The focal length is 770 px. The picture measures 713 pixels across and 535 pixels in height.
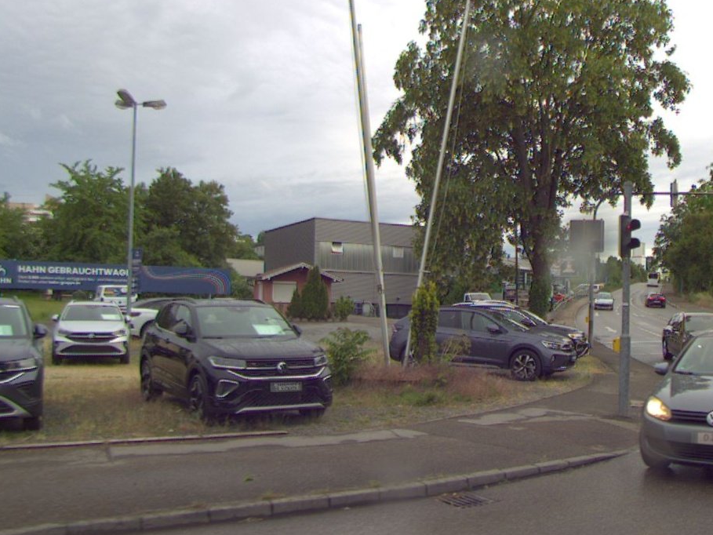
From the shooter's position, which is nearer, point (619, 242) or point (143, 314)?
point (619, 242)

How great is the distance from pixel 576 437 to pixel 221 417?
4354mm

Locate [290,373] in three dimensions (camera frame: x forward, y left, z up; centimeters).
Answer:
(967, 81, -126)

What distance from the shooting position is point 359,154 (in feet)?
44.6

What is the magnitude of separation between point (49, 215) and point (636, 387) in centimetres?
6811

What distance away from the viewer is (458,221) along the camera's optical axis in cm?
2542

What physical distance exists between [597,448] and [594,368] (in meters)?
8.48

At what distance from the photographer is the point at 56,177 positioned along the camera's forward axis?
72.0 meters

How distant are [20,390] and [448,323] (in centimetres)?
963

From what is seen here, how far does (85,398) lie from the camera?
11.2 metres

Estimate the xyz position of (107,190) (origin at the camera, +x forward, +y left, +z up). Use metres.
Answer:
(73.18, 22.58, 6.73)

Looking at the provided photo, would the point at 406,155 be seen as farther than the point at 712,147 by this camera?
No

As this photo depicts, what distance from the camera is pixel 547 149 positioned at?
28036mm

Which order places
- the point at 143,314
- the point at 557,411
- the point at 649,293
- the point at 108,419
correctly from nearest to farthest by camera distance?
1. the point at 108,419
2. the point at 557,411
3. the point at 143,314
4. the point at 649,293

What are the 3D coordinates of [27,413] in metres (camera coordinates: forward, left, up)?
(9.45, 3.89, -1.67)

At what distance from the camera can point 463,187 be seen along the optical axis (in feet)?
83.1

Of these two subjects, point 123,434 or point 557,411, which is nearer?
point 123,434

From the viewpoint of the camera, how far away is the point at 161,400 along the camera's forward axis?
11427 millimetres

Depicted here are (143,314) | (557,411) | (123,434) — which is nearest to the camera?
(123,434)

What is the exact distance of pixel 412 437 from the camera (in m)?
8.76

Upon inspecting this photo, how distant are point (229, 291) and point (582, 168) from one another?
30728 millimetres

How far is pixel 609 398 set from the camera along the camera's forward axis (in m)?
12.3

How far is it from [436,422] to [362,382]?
3467 mm
